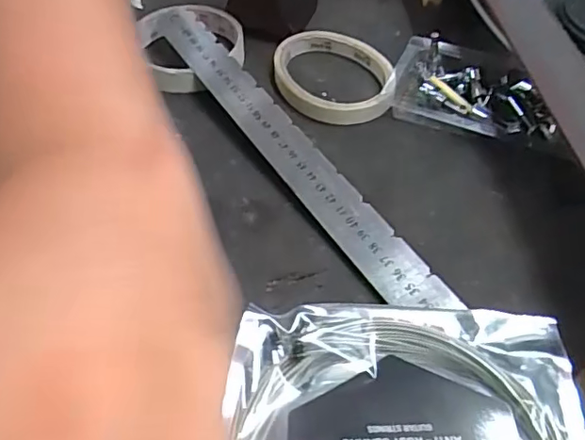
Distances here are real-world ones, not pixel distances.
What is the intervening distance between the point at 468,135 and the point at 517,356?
0.519ft

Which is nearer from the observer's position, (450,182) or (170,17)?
(450,182)

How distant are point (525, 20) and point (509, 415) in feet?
1.142

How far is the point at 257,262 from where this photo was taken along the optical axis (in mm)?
291

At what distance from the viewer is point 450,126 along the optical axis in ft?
1.168

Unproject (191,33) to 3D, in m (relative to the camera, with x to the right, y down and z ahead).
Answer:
(-0.073, -0.135, 0.397)

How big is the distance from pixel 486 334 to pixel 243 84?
21.8 centimetres

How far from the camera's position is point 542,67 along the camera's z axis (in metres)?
0.482

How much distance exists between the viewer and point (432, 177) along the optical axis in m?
0.331

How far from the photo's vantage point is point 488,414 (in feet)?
0.728

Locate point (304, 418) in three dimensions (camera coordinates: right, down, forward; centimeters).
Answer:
(0.5, 8.4, 23.2)

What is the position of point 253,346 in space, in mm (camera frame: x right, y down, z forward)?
(-18, 58, 253)

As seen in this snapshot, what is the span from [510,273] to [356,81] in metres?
0.192

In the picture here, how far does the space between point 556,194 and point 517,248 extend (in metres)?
0.049

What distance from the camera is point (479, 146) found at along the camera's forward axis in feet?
1.135

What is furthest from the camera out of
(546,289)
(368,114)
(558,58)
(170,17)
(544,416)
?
(558,58)

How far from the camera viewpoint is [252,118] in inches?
13.75

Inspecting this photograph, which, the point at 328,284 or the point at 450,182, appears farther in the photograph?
the point at 450,182

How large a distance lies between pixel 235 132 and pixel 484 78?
17.2 cm

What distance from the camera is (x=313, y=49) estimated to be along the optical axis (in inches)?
16.61

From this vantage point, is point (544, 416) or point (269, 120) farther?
point (269, 120)

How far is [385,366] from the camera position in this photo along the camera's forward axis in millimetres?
245

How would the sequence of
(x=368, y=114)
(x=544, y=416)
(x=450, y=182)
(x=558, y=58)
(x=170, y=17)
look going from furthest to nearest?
(x=558, y=58)
(x=170, y=17)
(x=368, y=114)
(x=450, y=182)
(x=544, y=416)
